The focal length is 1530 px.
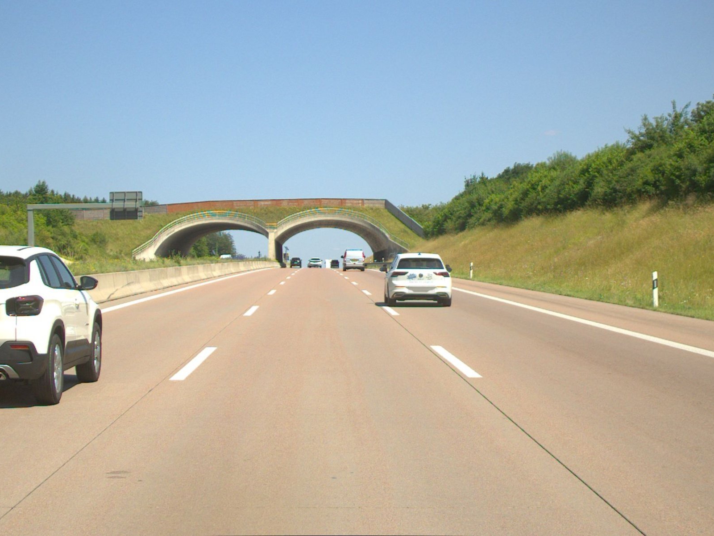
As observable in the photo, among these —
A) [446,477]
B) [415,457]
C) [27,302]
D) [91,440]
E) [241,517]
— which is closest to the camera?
[241,517]

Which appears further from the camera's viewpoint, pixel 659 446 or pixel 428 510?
pixel 659 446

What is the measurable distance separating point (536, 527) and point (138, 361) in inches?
491

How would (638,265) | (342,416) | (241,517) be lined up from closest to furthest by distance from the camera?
(241,517)
(342,416)
(638,265)

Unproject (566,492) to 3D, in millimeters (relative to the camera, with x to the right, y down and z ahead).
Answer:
(1328, 1414, 9728)

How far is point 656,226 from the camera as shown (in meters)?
74.1

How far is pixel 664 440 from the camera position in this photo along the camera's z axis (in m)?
12.3

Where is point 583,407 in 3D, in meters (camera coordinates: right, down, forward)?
(2.19, 1.34, 14.90)

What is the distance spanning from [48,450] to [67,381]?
3505 millimetres

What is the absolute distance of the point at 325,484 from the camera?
996 centimetres

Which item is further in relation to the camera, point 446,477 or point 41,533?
point 446,477

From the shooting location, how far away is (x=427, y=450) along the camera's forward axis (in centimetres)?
1167

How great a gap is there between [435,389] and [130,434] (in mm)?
5014

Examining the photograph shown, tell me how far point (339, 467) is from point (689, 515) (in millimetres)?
2745

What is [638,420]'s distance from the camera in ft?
45.3

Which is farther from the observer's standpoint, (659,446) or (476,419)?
(476,419)

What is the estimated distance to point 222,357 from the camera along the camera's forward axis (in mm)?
21320

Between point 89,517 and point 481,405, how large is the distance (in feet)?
22.5

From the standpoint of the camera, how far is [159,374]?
18538 millimetres

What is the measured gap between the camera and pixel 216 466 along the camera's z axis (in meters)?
10.8

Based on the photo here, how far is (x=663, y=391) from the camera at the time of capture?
16551 millimetres

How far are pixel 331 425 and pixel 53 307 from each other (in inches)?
115

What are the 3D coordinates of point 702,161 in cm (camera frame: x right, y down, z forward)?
(1677, -514, 7454)
